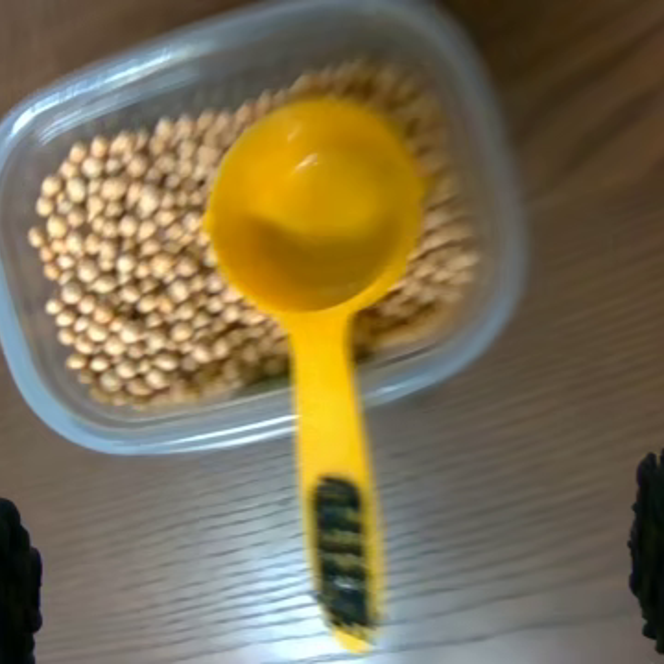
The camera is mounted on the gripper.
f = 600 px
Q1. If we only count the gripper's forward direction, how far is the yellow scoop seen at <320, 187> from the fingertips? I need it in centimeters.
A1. 12 cm.

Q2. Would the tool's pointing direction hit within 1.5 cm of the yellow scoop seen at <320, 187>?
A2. Nope.

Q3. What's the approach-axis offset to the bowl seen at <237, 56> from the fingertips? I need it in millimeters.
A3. 125 mm.

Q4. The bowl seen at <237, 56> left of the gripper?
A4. Yep.

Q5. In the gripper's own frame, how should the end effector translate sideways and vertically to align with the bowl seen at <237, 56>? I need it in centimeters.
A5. Left: 2 cm, up: 7 cm.

